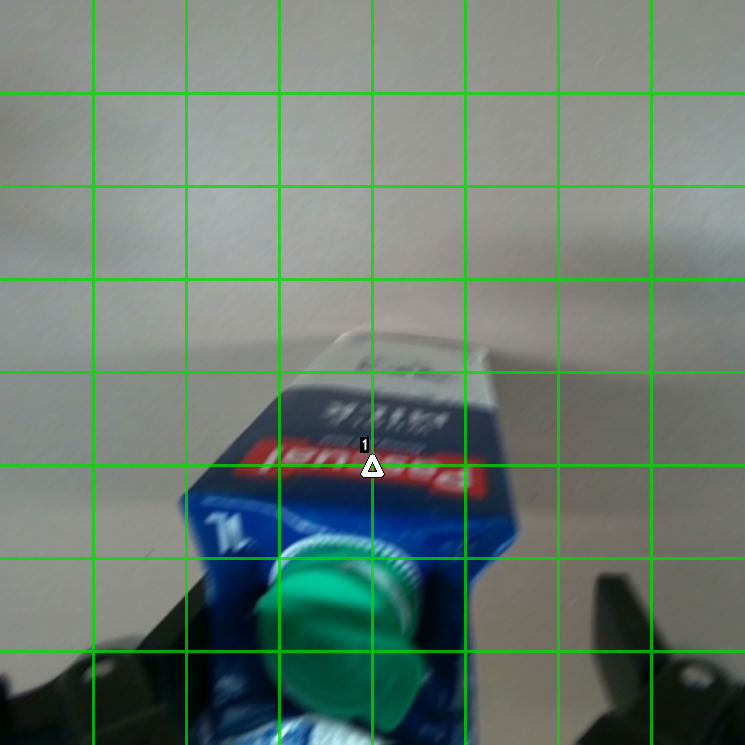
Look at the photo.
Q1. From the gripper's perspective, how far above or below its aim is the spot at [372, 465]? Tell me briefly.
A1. 4 centimetres up in the wrist view.

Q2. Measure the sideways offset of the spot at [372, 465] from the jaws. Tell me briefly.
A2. Something like 1 centimetre to the left.

